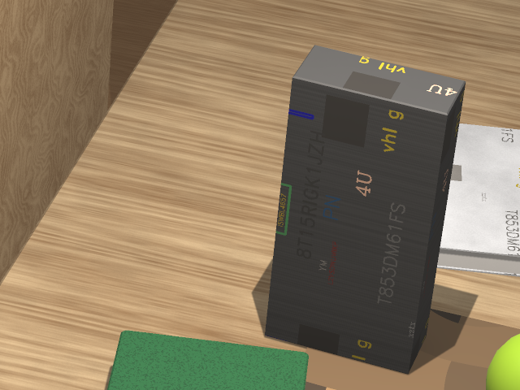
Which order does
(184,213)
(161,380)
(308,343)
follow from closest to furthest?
(161,380) → (308,343) → (184,213)

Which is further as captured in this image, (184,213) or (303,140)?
(184,213)

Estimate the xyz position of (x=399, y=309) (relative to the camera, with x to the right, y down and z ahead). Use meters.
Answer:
(0.077, 0.063, 1.251)

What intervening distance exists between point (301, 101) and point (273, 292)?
12.7 cm

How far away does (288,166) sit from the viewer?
1.227 meters

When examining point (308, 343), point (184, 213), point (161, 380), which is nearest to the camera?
point (161, 380)

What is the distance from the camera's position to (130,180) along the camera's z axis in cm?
141.9

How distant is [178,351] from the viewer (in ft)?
4.032

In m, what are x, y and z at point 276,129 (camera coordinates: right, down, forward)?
(0.011, -0.043, 1.486)

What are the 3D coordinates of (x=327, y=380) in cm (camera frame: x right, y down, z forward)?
(3.8, 10.4, 126.2)

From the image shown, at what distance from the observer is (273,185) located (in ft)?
4.686

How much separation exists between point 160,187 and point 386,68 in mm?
249

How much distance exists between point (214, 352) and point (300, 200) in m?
0.095

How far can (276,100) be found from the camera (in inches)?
59.75

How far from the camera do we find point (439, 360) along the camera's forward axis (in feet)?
4.220

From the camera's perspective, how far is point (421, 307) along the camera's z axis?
4.123 feet

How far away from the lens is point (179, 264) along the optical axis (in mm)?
1346

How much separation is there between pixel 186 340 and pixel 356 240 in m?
0.108

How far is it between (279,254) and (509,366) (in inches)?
5.74

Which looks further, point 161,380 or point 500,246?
point 500,246

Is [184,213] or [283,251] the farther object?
[184,213]

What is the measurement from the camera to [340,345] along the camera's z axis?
127.7 cm

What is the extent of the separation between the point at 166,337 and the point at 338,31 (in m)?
0.430
